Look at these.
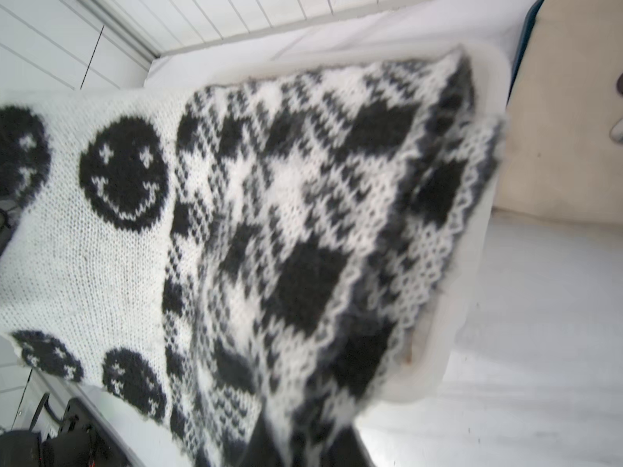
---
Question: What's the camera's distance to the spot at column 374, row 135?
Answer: about 6.9 centimeters

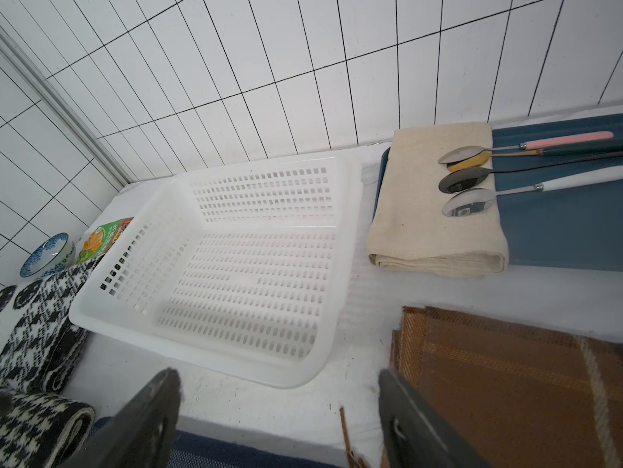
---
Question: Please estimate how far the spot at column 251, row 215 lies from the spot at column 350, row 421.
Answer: about 31.7 centimeters

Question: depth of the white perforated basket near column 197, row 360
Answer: about 21.9 centimeters

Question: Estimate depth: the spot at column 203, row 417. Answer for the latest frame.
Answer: about 28.7 centimeters

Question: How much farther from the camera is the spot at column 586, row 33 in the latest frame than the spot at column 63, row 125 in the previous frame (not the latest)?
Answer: 21.0 centimeters

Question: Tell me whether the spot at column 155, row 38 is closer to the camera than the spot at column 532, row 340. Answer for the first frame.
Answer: no

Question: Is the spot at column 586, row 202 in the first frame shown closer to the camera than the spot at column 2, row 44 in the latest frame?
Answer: yes

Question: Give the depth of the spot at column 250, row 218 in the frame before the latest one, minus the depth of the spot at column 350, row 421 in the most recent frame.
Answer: -15.9 centimeters

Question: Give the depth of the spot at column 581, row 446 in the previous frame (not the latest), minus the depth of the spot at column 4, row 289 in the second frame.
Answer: -30.0 centimeters

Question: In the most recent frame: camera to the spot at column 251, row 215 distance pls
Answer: about 45.7 centimeters

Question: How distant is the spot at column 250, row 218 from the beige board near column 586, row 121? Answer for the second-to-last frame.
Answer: about 31.8 centimeters

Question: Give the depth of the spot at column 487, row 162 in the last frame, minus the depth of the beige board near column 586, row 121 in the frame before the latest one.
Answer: 15.2 centimeters

